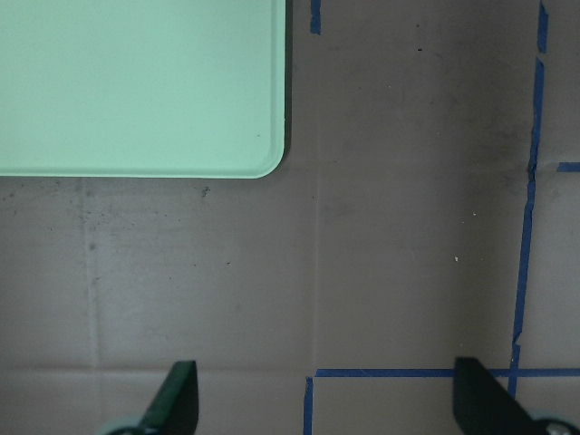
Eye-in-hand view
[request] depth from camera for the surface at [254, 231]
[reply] Looks like 45.7 cm.
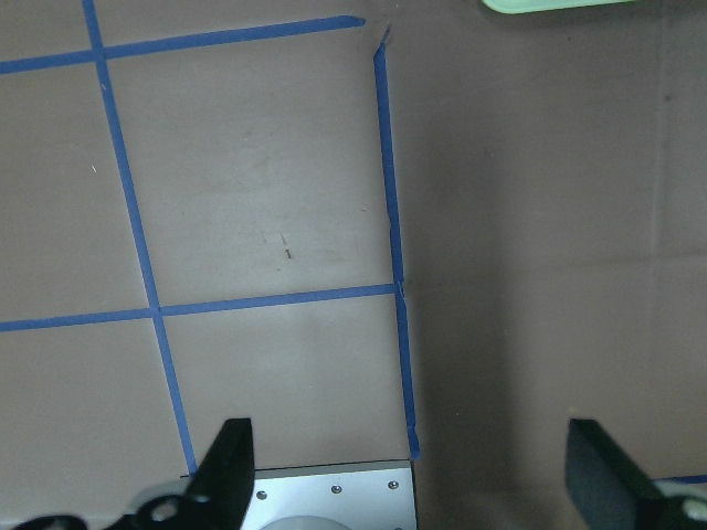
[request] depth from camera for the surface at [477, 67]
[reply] Looks like 44.0 cm.
